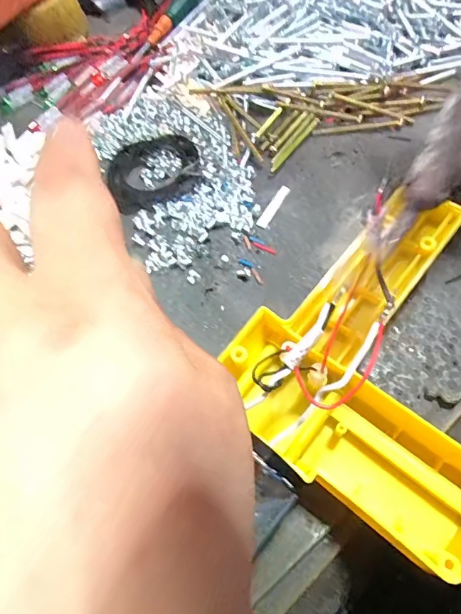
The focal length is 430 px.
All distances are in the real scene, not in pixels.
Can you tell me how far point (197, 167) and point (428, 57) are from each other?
0.187m

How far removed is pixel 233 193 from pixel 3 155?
16.1cm

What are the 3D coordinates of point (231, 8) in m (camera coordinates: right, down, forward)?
(0.001, -0.241, 0.349)

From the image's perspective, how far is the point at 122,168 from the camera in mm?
271

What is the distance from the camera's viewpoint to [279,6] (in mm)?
317

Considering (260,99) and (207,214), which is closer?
(207,214)

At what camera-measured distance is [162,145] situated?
28.0cm

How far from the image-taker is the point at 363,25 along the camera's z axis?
312 millimetres

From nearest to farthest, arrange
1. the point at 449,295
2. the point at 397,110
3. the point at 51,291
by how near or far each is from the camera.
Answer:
1. the point at 51,291
2. the point at 449,295
3. the point at 397,110

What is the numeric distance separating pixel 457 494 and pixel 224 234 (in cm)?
16.8

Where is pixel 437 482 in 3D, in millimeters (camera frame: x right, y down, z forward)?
(82, 70, 171)

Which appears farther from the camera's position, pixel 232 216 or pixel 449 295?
pixel 232 216

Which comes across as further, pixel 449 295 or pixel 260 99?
pixel 260 99

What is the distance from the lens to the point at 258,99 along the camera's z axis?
29.5cm

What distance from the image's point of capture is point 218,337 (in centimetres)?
21.9

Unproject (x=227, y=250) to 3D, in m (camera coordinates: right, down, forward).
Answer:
(-0.002, -0.032, 0.243)

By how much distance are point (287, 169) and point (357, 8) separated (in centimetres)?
15.4

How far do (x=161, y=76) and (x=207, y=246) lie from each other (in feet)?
0.528

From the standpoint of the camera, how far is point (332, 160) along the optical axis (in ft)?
0.866

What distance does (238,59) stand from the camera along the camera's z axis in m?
0.305

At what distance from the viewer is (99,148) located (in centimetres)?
28.8

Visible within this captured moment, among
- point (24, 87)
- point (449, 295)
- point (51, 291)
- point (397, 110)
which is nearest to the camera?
point (51, 291)

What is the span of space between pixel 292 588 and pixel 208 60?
321mm
